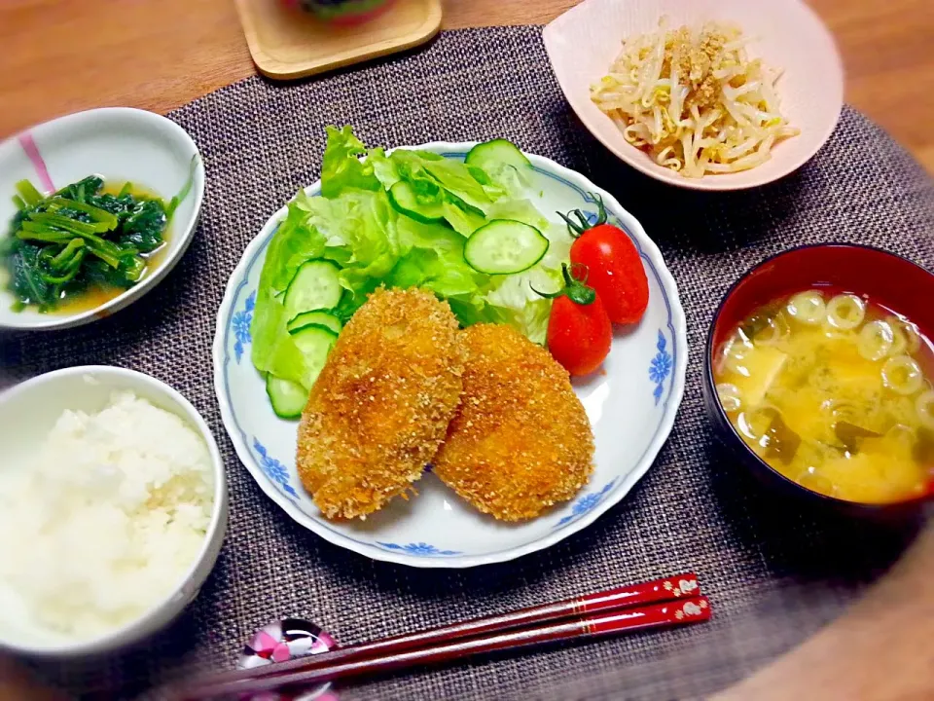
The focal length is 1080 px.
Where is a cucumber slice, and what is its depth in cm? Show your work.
Location: (505, 247)
Endpoints: (464, 252), (548, 242)
Span in pixels = sqrt((548 - 464)**2 + (252 - 242)**2) = 85 px
True span ~ 4.2 cm
Distance = focal length * true span / span in pixels = 1080 * 4.2 / 85 = 53.4 cm
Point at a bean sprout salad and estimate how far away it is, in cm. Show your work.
Location: (694, 99)
Endpoints: (610, 70), (799, 132)
Span in pixels = sqrt((799 - 610)**2 + (132 - 70)**2) = 199 px
True span ~ 10.7 cm
Distance = focal length * true span / span in pixels = 1080 * 10.7 / 199 = 58.1 cm
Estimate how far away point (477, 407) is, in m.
0.508
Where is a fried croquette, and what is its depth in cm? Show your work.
Location: (380, 404)
Endpoints: (330, 517), (429, 293)
Span in pixels = sqrt((429 - 330)**2 + (517 - 293)**2) = 245 px
True span ~ 11.2 cm
Distance = focal length * true span / span in pixels = 1080 * 11.2 / 245 = 49.4 cm
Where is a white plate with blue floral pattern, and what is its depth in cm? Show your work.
Location: (436, 509)
Endpoints: (237, 451), (681, 373)
Span in pixels = sqrt((681 - 237)**2 + (451 - 373)**2) = 451 px
True span ~ 21.5 cm
Distance = focal length * true span / span in pixels = 1080 * 21.5 / 451 = 51.5 cm
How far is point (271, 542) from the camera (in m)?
0.508
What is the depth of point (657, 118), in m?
0.575
